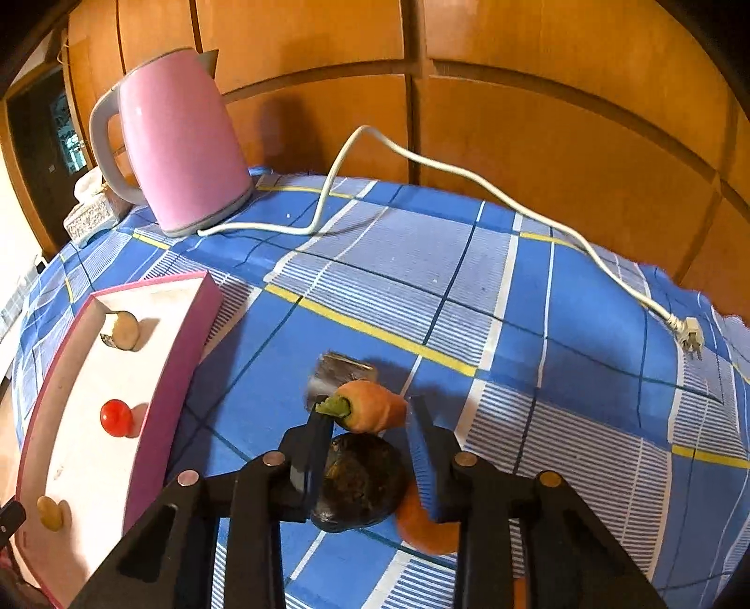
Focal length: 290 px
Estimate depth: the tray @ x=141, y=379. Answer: Maybe 16.5 centimeters.
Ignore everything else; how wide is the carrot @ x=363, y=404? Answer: Approximately 2.2 centimeters.
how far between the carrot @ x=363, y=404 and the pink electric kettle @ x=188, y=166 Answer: Around 31.8 centimeters, point to point.
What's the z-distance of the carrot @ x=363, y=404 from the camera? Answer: 11.2 centimeters.
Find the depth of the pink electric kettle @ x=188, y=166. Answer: Depth: 23.9 centimeters.
